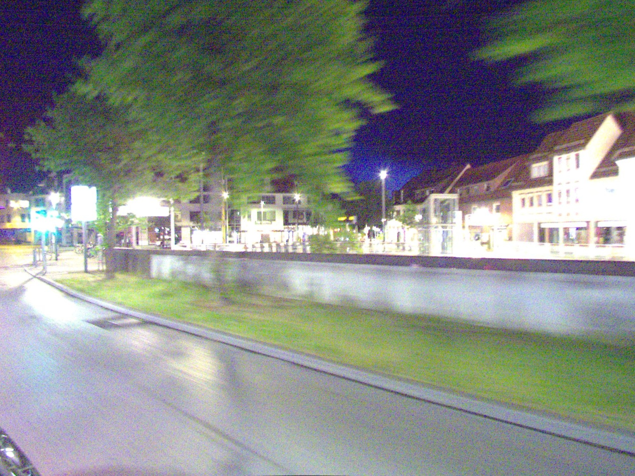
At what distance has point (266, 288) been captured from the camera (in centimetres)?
941

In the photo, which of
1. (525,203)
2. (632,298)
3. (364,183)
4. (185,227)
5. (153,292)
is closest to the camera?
(632,298)

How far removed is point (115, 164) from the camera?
1293 cm

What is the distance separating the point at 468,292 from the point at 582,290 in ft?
4.94

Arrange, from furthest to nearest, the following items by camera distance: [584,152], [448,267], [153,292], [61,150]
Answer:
[584,152]
[61,150]
[153,292]
[448,267]

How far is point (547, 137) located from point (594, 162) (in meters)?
7.58

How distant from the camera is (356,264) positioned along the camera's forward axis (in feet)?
25.4

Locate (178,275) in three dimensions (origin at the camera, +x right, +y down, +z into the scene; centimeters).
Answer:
(-416, 110, 1175)

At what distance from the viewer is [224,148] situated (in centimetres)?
788

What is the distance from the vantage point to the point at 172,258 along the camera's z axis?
508 inches

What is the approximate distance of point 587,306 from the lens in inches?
213

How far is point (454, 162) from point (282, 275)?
57303 millimetres

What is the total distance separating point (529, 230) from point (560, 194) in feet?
23.7

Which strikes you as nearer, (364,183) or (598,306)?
(598,306)

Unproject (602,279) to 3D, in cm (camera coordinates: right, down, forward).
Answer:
(375, 53, 531)

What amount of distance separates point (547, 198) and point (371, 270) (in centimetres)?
3712

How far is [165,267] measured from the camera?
13241mm

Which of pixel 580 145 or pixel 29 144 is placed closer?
pixel 29 144

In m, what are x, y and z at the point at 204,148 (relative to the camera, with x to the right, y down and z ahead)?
(-2.36, -1.81, 8.21)

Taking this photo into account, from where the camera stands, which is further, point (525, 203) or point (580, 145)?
point (525, 203)

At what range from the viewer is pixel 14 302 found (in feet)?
28.8

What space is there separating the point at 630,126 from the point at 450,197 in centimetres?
1609

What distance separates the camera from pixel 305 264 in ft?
28.3
